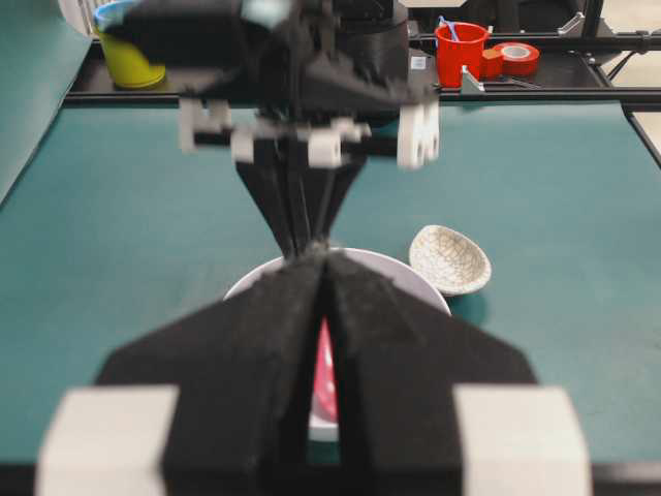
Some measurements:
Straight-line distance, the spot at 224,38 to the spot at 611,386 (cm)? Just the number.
35.3
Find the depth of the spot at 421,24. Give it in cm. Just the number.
99.7
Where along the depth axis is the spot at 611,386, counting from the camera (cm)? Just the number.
44.2
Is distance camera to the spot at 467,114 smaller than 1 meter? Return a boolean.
true
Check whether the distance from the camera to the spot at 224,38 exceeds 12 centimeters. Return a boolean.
true
